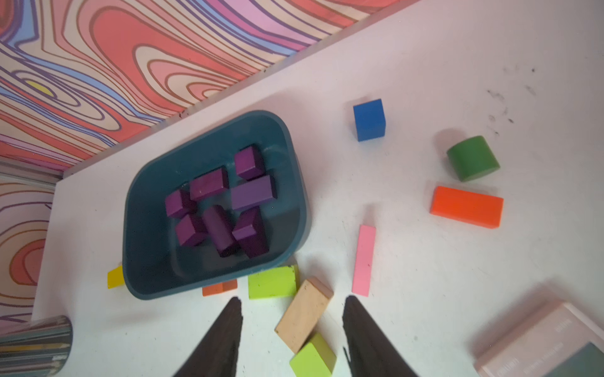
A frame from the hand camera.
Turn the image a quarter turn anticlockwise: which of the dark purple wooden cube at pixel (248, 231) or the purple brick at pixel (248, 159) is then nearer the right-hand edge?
the dark purple wooden cube

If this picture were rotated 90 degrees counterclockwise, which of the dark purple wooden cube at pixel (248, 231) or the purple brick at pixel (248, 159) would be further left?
the purple brick

